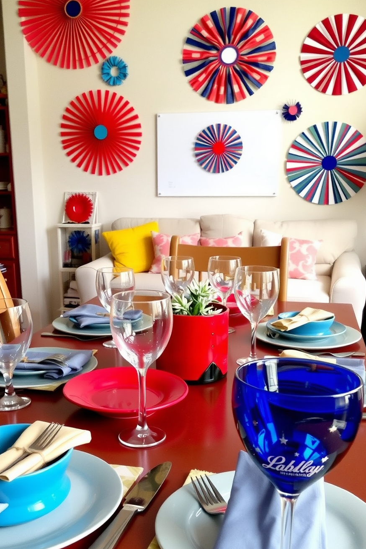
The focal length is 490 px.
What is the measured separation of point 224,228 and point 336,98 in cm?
128

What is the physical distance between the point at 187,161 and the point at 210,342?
322cm

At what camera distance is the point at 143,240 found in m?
3.75

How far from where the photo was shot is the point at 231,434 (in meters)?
0.71

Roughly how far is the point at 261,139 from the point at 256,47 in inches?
26.5

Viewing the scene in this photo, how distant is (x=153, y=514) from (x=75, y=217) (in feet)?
12.3

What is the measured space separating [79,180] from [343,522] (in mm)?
3942

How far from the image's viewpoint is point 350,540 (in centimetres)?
46

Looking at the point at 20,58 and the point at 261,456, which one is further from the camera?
the point at 20,58

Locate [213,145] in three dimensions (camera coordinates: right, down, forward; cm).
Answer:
(24, -101, 388)

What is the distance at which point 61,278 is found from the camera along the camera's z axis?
4.09 metres

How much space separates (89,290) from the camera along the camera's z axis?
10.9 feet

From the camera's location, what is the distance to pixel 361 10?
11.8ft

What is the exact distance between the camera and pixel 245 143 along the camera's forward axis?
3.85m

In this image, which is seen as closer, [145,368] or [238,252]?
[145,368]

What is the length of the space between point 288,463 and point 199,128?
148 inches

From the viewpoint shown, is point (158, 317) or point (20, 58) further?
point (20, 58)

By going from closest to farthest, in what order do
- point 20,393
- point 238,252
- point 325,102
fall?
point 20,393
point 238,252
point 325,102

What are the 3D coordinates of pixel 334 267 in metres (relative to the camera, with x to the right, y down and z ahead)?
(1.06, -0.05, 3.48)

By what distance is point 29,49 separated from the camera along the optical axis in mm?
3893

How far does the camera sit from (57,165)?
13.7 feet

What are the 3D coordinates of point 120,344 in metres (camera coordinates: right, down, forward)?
(-0.08, 0.09, 0.66)

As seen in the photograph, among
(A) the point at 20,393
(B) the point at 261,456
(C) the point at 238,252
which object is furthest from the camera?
(C) the point at 238,252
